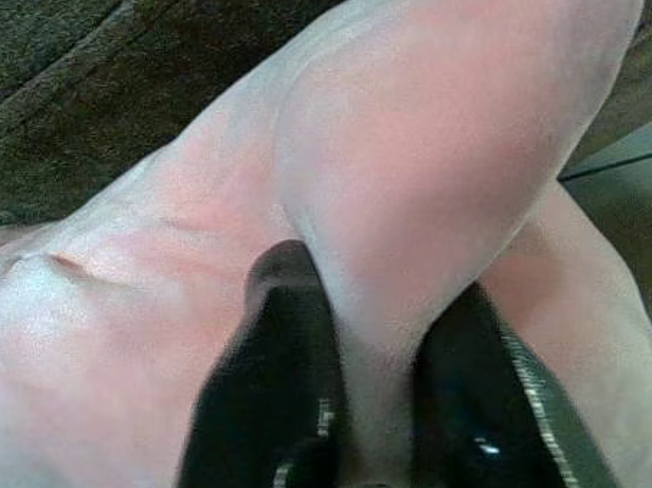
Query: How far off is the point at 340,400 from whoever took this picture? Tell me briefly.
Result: 6.2 cm or so.
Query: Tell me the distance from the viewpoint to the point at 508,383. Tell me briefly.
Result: Depth: 6.2 cm.
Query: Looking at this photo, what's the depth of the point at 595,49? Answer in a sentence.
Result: The camera is 6.6 cm from the point at 595,49.
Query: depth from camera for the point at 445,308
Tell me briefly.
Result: Roughly 6.9 cm from the viewpoint.
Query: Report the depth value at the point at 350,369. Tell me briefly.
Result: 7.0 cm from the camera.
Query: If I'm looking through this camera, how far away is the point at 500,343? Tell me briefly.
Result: 6.3 cm.
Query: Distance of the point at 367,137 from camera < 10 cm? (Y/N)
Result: Y
